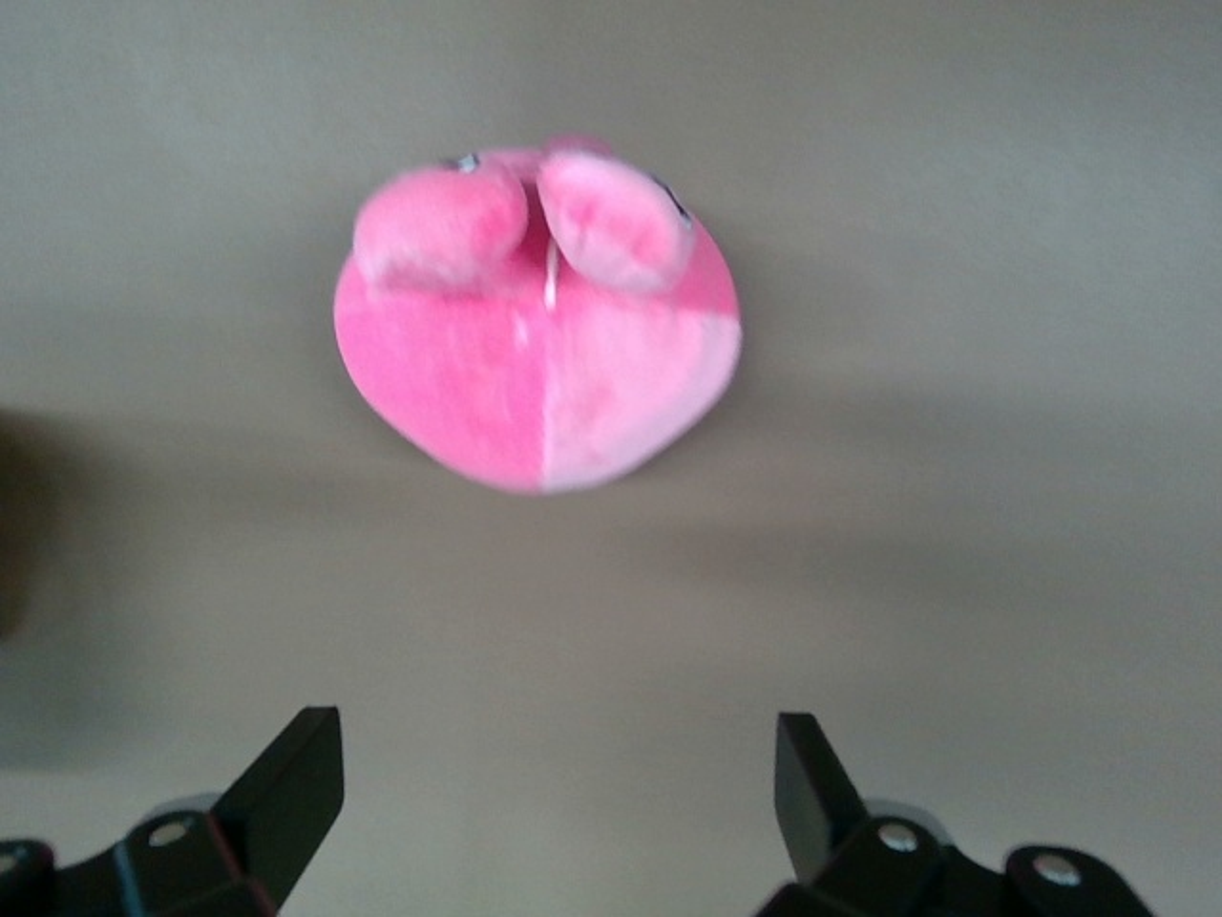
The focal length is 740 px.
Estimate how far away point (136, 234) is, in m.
0.402
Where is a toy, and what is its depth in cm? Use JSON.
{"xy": [537, 310], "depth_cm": 27.1}
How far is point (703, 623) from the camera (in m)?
0.472
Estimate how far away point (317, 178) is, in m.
0.395
